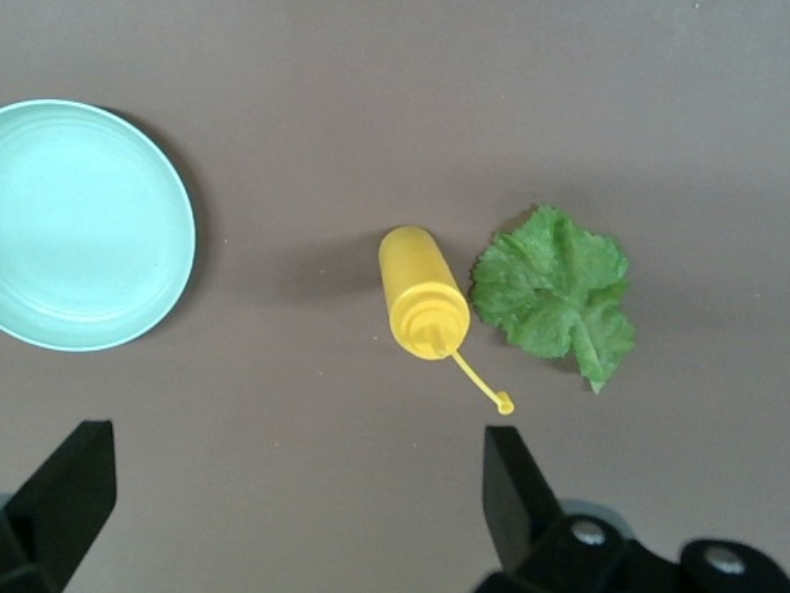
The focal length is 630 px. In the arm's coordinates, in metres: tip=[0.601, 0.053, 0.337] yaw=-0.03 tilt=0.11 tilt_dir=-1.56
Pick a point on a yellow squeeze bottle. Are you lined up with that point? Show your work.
Yellow squeeze bottle: at (427, 305)
Where the gripper would land: (325, 191)
Gap right in the picture: about 0.060 m
Gap up in the picture: about -0.040 m
Picture right, in the arm's axes = (cos(yaw), sin(yaw)) = (cos(-0.03), sin(-0.03)) = (1.000, -0.030)
Picture up, in the arm's axes = (-sin(yaw), cos(yaw)) = (0.030, 1.000)
Move = gap right * picture right + gap up * picture up = 0.060 * (1.000, -0.030) + (-0.040) * (0.030, 1.000) = (0.059, -0.042) m
Goal = tip + move = (0.601, 0.053) + (0.059, -0.042) = (0.660, 0.011) m
Length of the move = sqrt(0.059^2 + (-0.042)^2) = 0.072 m
Lined up (within 0.02 m)? 0.072 >= 0.02, so no
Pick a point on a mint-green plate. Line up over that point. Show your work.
Mint-green plate: at (61, 214)
Where the gripper would land: (325, 191)
Gap right in the picture: about -0.207 m
Gap up in the picture: about -0.015 m
Picture right, in the arm's axes = (cos(yaw), sin(yaw)) = (cos(-0.03), sin(-0.03)) = (1.000, -0.030)
Picture up, in the arm's axes = (-sin(yaw), cos(yaw)) = (0.030, 1.000)
Move = gap right * picture right + gap up * picture up = -0.207 * (1.000, -0.030) + (-0.015) * (0.030, 1.000) = (-0.207, -0.009) m
Goal = tip + move = (0.601, 0.053) + (-0.207, -0.009) = (0.394, 0.044) m
Length of the move = sqrt((-0.207)^2 + (-0.009)^2) = 0.207 m
Already lined up (within 0.02 m)? 0.207 >= 0.02, so no
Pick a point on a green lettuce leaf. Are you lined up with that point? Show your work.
Green lettuce leaf: at (549, 279)
Where the gripper would land: (325, 191)
Gap right in the picture: about 0.178 m
Gap up in the picture: about -0.072 m
Picture right, in the arm's axes = (cos(yaw), sin(yaw)) = (cos(-0.03), sin(-0.03)) = (1.000, -0.030)
Picture up, in the arm's axes = (-sin(yaw), cos(yaw)) = (0.030, 1.000)
Move = gap right * picture right + gap up * picture up = 0.178 * (1.000, -0.030) + (-0.072) * (0.030, 1.000) = (0.176, -0.077) m
Goal = tip + move = (0.601, 0.053) + (0.176, -0.077) = (0.777, -0.024) m
Length of the move = sqrt(0.176^2 + (-0.077)^2) = 0.192 m
Lined up (within 0.02 m)? 0.192 >= 0.02, so no
